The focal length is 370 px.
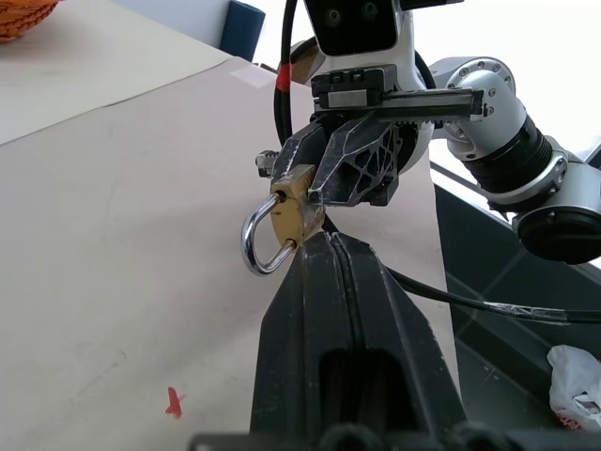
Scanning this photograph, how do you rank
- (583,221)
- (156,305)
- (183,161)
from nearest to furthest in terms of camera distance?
(156,305) < (583,221) < (183,161)

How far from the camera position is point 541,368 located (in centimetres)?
97.3

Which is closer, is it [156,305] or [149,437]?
[149,437]

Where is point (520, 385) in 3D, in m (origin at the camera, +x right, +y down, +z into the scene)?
(0.617, 0.447, 1.019)

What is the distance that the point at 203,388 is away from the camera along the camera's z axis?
7.36 inches

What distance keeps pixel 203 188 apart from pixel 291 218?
0.21 metres

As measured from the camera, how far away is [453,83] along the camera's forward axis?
0.24 meters

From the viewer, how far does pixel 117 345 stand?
0.19 meters

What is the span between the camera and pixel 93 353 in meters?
0.18

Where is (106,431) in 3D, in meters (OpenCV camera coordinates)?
(-0.084, 0.089, 0.156)

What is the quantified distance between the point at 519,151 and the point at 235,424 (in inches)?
10.30

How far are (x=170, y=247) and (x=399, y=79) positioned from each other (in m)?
0.18

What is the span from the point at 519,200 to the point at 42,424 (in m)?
0.33

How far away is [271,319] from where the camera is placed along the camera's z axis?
6.8cm

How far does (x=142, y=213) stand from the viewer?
0.27m

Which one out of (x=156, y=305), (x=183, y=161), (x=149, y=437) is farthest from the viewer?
(x=183, y=161)

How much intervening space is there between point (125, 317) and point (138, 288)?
21 mm

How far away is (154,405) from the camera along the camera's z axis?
6.79 inches

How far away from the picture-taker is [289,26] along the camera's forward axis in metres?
0.18

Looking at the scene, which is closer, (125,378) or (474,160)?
(125,378)

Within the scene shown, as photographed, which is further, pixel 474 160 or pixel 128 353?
pixel 474 160

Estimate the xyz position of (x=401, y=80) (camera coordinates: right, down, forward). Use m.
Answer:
(0.049, -0.071, 0.179)
